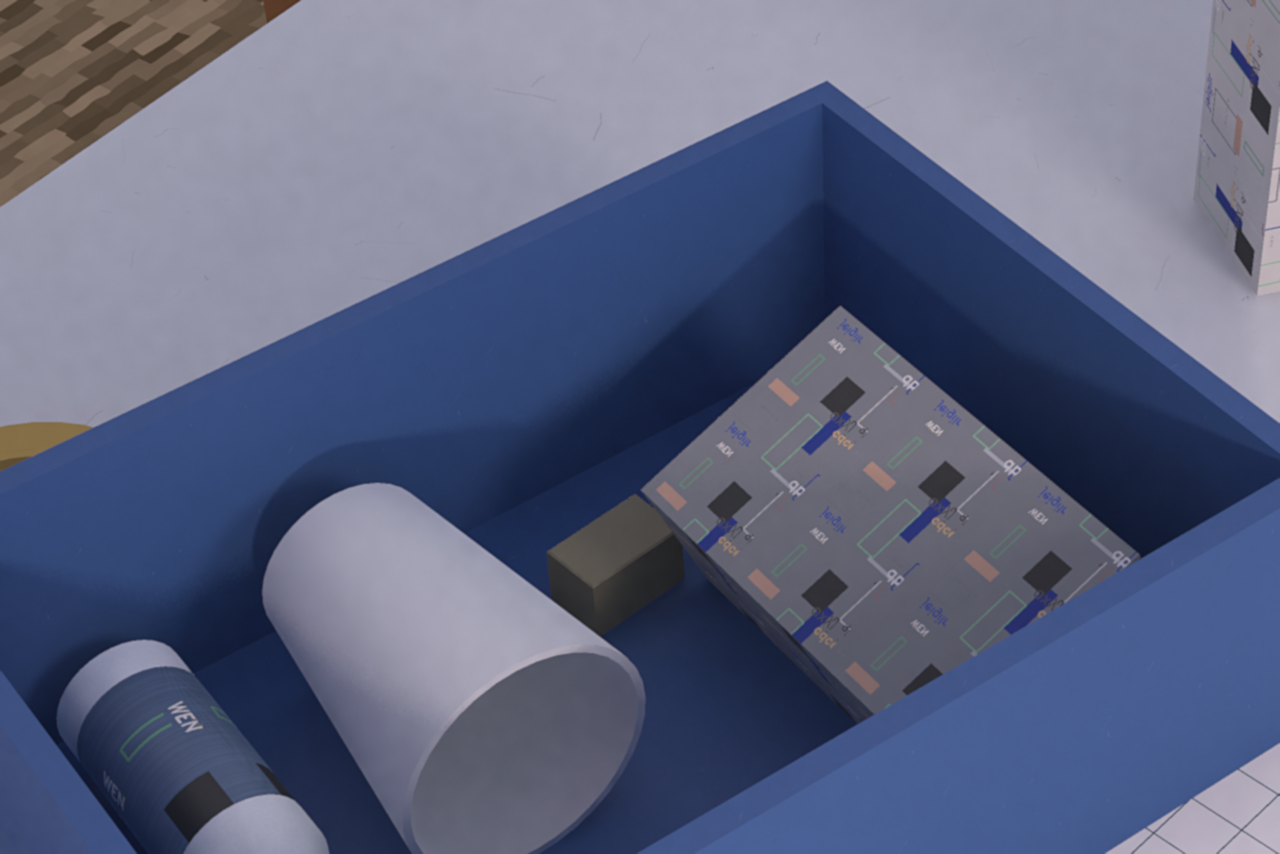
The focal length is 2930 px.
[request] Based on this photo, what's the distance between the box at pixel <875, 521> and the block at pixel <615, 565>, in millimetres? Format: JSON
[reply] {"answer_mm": 107}
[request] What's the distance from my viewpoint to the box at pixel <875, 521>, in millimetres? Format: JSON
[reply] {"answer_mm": 954}
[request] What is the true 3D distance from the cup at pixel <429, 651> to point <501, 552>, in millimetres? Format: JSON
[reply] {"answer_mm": 154}
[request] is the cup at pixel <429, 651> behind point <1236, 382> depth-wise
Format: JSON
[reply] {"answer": false}
